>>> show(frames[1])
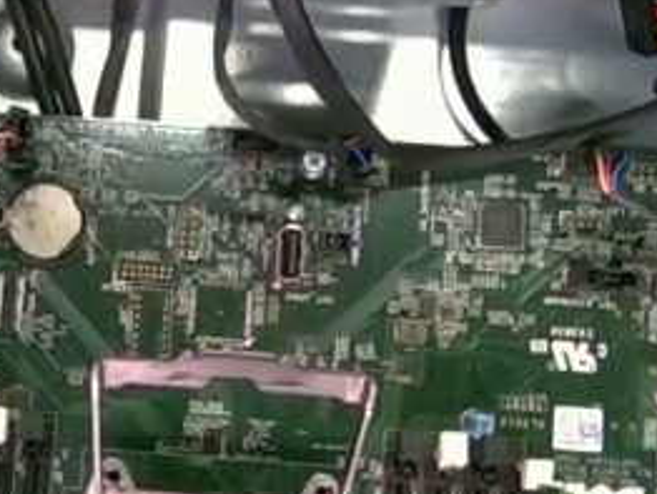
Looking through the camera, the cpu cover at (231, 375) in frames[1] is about 255 mm away.
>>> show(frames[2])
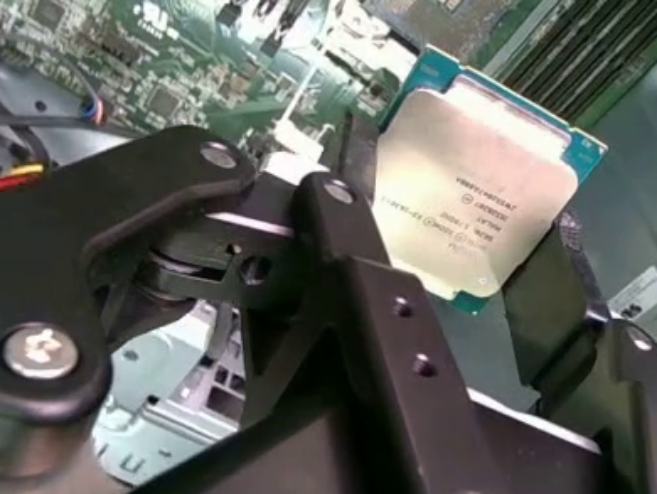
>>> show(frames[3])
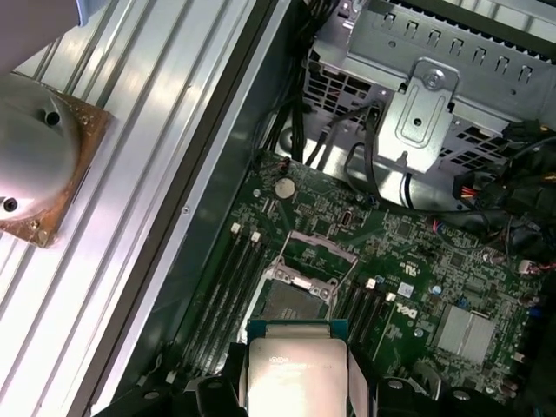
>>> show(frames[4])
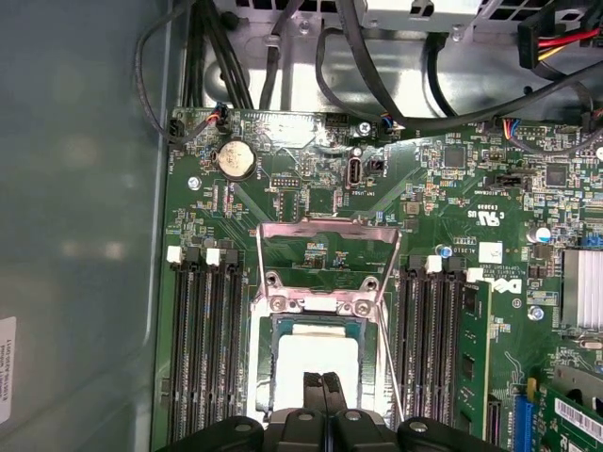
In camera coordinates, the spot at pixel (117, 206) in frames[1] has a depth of 265 mm.
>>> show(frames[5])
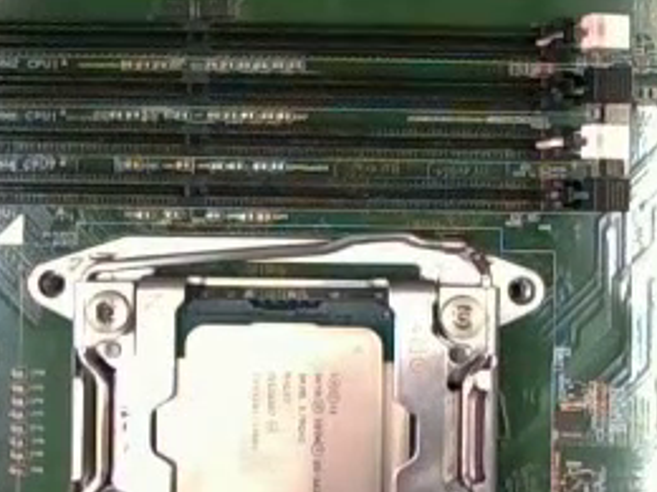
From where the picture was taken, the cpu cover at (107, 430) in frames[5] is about 198 mm away.
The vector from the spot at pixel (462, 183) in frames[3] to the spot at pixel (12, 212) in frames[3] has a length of 420 mm.
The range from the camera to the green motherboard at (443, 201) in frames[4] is 209 mm.
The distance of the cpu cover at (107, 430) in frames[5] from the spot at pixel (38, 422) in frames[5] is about 15 mm.
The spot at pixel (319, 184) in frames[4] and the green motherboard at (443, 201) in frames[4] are 70 mm apart.
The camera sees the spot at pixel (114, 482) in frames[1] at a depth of 253 mm.
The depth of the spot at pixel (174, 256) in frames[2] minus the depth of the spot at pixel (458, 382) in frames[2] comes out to 26 mm.
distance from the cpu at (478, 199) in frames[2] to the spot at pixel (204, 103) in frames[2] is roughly 201 mm
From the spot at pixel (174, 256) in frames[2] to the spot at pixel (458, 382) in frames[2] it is 48 mm.
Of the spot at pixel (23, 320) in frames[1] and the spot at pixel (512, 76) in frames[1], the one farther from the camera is the spot at pixel (512, 76) in frames[1].
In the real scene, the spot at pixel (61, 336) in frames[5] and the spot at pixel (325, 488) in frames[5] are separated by 60 mm, point to point.
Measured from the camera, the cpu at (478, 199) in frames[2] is 142 mm away.
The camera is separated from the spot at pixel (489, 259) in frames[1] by 278 mm.
